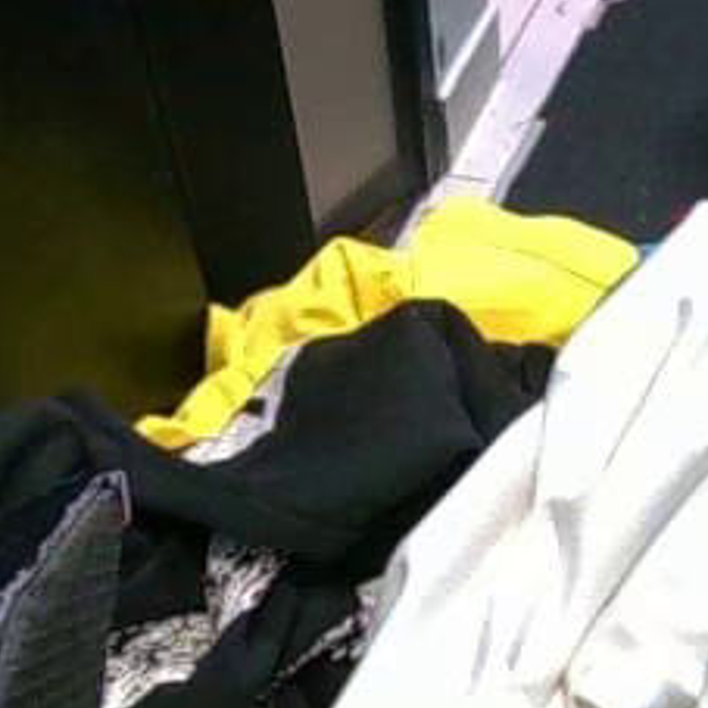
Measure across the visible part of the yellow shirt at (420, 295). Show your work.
Physical span: about 14.9 cm
Edge pixels: (208, 353), (621, 241)
Span in the image = sqrt((621 - 208)^2 + (353 - 241)^2) = 428 px
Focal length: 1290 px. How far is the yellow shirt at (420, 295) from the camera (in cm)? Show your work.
Distance = focal length * physical span / span in the image = 1290 * 14.9 / 428 = 44.9 cm
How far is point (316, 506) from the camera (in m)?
0.29
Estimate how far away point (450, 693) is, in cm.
26.8
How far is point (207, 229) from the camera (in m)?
0.48
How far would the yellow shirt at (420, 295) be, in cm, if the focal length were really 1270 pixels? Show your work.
Distance = focal length * physical span / span in the image = 1270 * 14.9 / 428 = 44.2 cm
